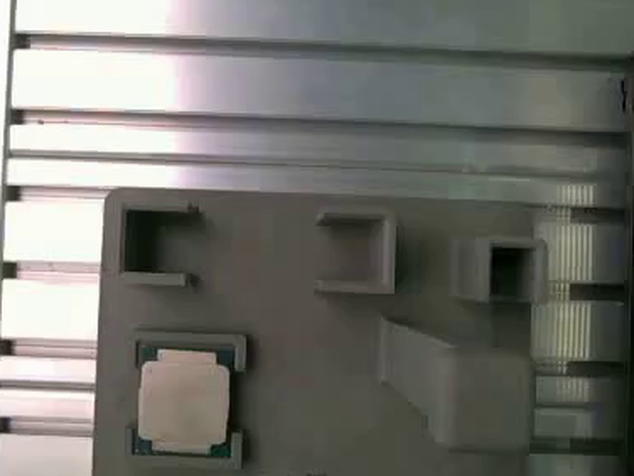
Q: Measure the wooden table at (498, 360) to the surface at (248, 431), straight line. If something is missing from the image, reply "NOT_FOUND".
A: NOT_FOUND
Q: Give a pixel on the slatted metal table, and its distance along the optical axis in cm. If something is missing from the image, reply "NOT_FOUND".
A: (312, 37), 35.1 cm
